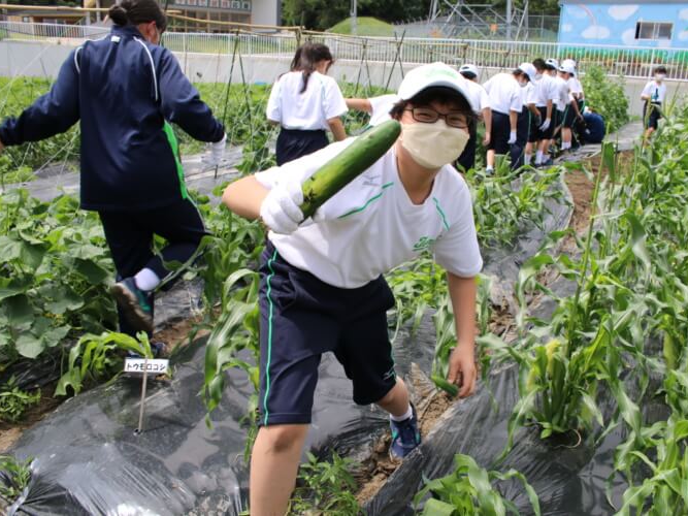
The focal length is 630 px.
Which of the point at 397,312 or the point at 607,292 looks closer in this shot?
the point at 607,292

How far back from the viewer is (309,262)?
1819 mm

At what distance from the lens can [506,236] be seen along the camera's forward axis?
4707 millimetres

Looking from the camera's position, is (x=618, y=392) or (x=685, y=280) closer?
(x=618, y=392)

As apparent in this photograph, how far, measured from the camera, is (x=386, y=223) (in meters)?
1.78

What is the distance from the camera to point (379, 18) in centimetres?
5010

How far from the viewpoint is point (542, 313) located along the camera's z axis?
3621 mm

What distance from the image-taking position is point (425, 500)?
211cm

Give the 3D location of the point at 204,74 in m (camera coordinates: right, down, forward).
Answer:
(-3.93, -5.17, 18.00)

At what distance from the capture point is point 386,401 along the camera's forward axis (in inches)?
86.7

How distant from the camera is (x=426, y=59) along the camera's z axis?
760 inches

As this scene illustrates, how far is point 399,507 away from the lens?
6.85 ft

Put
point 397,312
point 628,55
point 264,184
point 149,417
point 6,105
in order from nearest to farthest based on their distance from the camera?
point 264,184 → point 149,417 → point 397,312 → point 6,105 → point 628,55

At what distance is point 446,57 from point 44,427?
1710 cm

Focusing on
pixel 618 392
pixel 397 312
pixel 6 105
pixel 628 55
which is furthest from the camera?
pixel 628 55

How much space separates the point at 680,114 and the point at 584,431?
740 centimetres

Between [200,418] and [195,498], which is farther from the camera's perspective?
[200,418]

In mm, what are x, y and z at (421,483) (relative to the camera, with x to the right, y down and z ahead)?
(271, 790, 2214)

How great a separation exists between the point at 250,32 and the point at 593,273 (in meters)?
6.64

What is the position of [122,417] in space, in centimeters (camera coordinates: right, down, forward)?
(-87, 62, 250)

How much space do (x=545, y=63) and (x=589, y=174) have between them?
5.87m

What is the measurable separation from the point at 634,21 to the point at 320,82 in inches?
1245

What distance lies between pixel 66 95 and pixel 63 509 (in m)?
1.65
